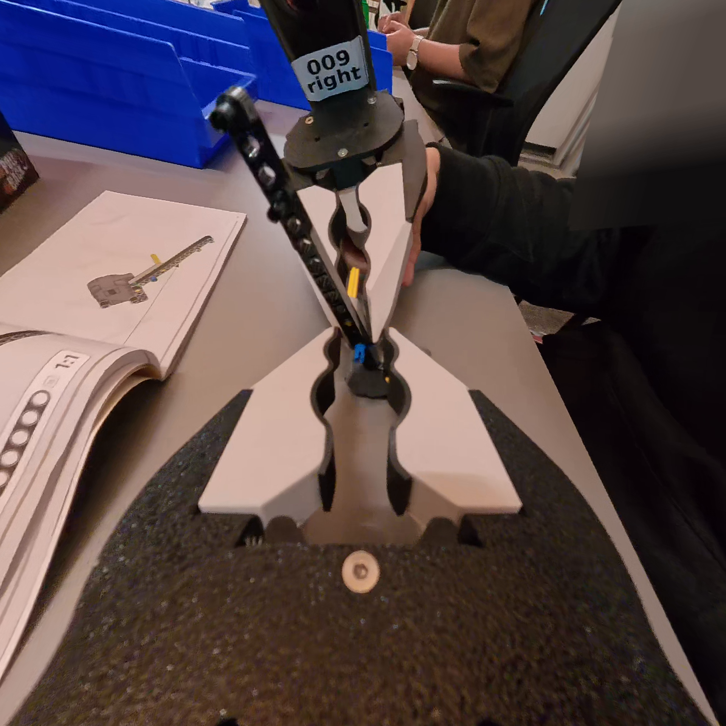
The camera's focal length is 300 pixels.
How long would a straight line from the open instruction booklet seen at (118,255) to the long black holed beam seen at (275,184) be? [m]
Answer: About 0.227m
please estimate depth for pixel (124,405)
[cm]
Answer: About 17.1cm
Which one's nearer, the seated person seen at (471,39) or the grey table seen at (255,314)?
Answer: The grey table
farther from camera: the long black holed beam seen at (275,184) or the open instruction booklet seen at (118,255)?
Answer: The open instruction booklet
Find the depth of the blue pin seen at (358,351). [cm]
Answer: About 14.8cm
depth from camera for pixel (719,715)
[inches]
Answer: About 6.1in
